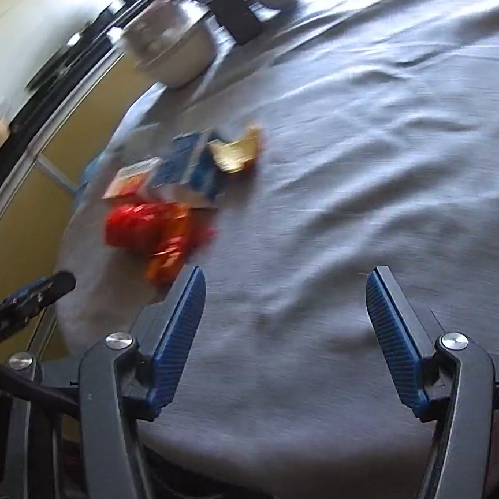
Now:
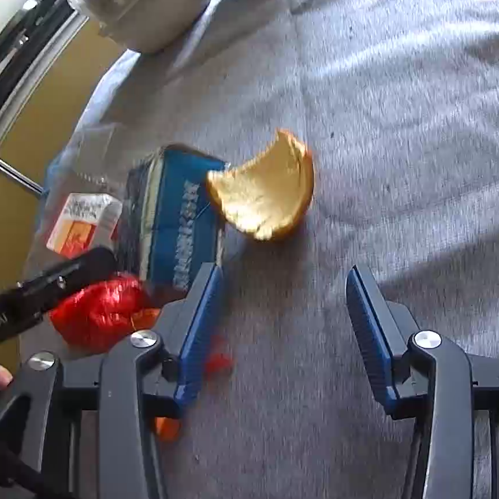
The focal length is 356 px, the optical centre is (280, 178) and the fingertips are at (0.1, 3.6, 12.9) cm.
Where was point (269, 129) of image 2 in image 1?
[248, 128]
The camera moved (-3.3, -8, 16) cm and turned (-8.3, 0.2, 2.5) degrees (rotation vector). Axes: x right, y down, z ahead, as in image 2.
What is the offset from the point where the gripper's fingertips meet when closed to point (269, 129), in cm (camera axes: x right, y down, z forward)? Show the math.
Same point in image 1: (248, 128)
Lens distortion: small
With the camera's turn undone = (248, 128) rotated by (8.3, -0.2, -2.5) degrees = (242, 75)
Shift in y = 75 − 129 = -54 px
Pixels from centre = 75 − 178 = -103 px
Depth = (focal length × move down − pixels from centre × move ahead) / shift = (356 × (-8) − (-103) × 16) / (-54) = (-2848 − (-1648)) / (-54) = -1200 / (-54) = 22.2 cm
Right of the camera = (x − centre x) × depth / focal length = (269 − 280) × 22.2 / 356 = -0.7 cm
Down from the camera = (y − centre y) × depth / focal length = (129 − 178) × 22.2 / 356 = -3.1 cm
From the fingertips = (right, down, depth) − fingertips = (-0.7, -3.1, 22.2) − (0.1, 3.6, 12.9) = (-0.8, -6.7, 9.3) cm
Between the fingers? no
